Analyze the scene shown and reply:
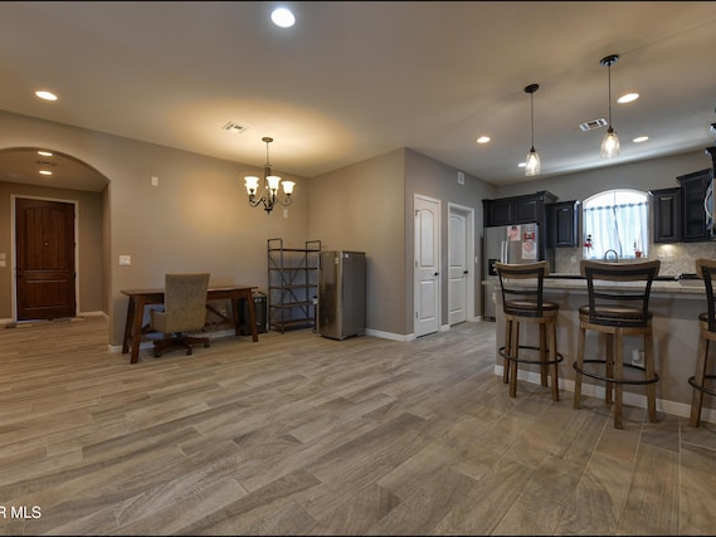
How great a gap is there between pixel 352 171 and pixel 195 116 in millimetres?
2446

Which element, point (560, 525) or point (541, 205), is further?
point (541, 205)

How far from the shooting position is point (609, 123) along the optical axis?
3620mm

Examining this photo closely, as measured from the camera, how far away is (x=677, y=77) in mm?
2936

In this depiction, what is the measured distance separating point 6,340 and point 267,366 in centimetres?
413

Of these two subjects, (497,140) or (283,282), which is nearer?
(497,140)

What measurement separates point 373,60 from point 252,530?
120 inches

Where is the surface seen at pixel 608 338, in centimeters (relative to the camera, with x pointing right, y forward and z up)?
(191, 257, -54)

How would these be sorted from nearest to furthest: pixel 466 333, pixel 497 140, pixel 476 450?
pixel 476 450 < pixel 497 140 < pixel 466 333

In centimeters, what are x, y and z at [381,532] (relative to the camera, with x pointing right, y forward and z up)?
(10, 140, -110)

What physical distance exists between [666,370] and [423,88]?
9.76ft

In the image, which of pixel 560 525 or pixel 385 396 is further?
pixel 385 396

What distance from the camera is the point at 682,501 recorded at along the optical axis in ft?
5.13

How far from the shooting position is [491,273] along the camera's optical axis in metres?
6.32

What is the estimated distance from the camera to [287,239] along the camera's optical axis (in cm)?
589

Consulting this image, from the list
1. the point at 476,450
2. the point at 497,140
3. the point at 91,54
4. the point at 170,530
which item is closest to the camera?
the point at 170,530

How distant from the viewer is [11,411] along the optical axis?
8.04ft

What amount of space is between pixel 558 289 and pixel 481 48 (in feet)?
6.69

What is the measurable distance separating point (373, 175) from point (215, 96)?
2.48 m

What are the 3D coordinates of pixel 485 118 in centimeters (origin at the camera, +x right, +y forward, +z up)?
(141, 372, 166)

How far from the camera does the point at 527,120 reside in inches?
148

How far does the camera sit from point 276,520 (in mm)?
1464

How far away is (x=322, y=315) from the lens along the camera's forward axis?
5016 mm
